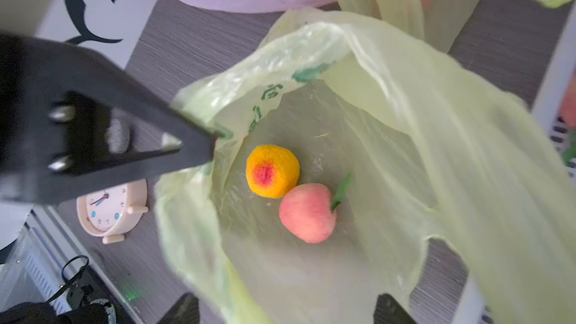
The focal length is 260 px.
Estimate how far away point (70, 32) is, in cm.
47.5
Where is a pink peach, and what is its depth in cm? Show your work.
Pixel: (306, 215)
Edge pixels: (280, 220), (330, 208)
Size in the image = √((330 − 280)² + (220 − 208)²) = 51 px
Real size ≈ 5.8 cm
Distance from the camera = focal length × real size ÷ size in the image = 260 × 5.8 ÷ 51 = 29.6 cm
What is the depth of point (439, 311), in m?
0.272
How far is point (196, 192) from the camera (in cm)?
14.7
